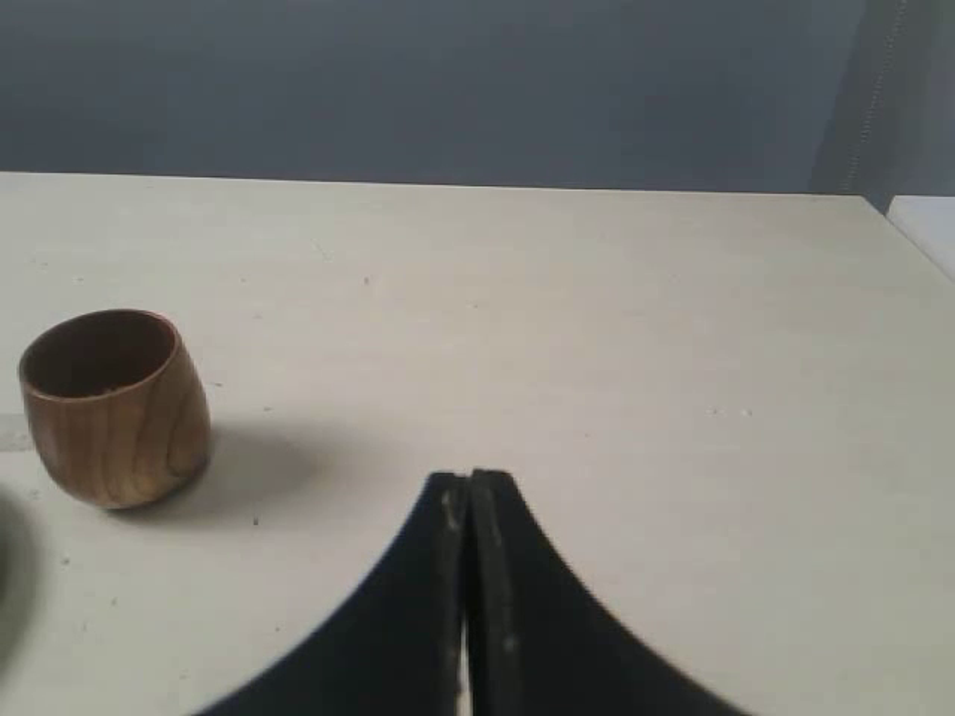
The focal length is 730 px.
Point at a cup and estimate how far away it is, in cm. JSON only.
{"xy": [114, 399], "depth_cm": 30.7}
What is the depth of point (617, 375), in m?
0.456
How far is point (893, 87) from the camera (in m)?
0.903
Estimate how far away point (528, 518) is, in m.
0.100
